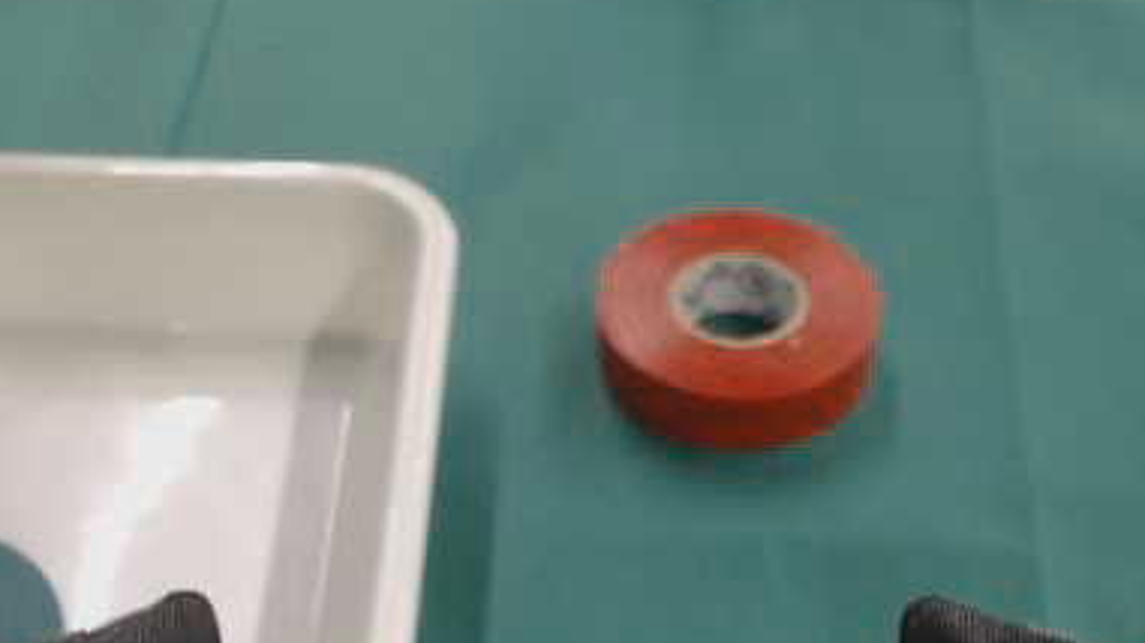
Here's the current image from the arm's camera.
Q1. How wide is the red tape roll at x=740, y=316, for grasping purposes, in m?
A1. 0.073 meters

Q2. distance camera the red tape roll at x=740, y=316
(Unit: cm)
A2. 52.3 centimeters

